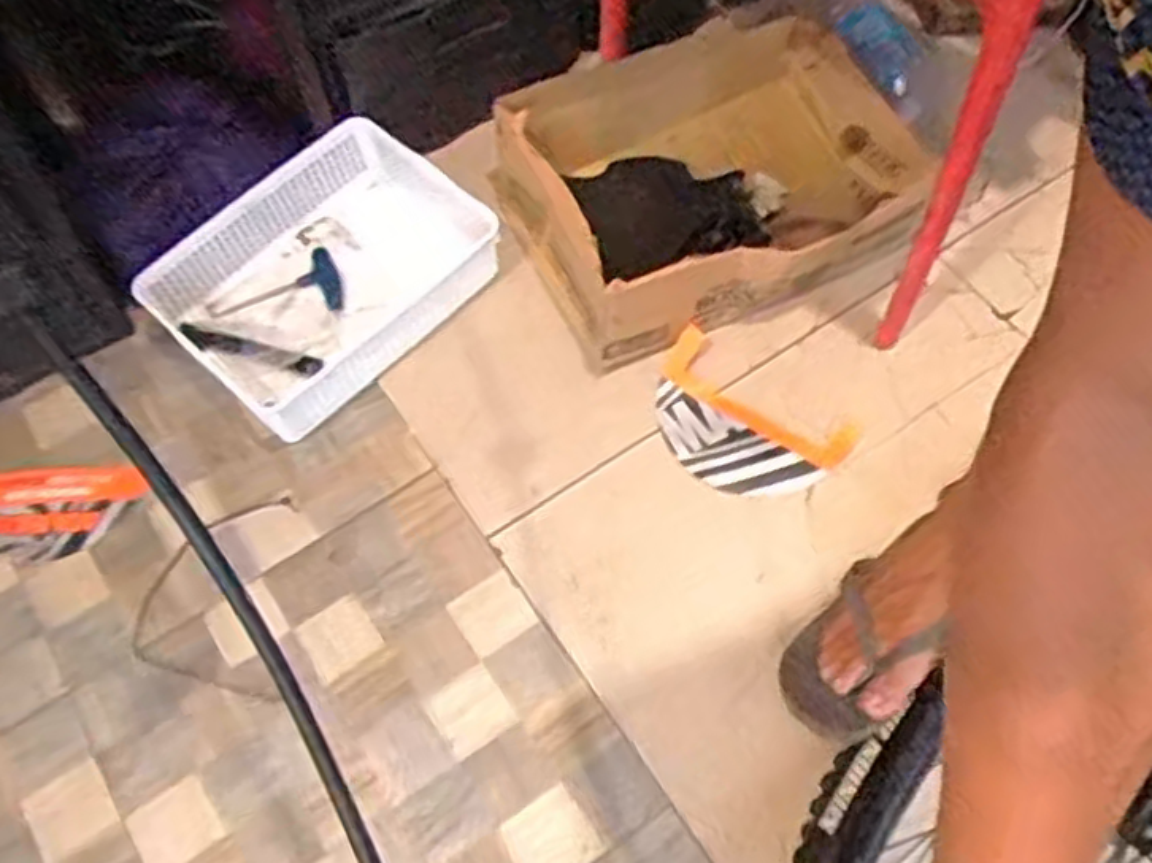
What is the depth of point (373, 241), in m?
1.075
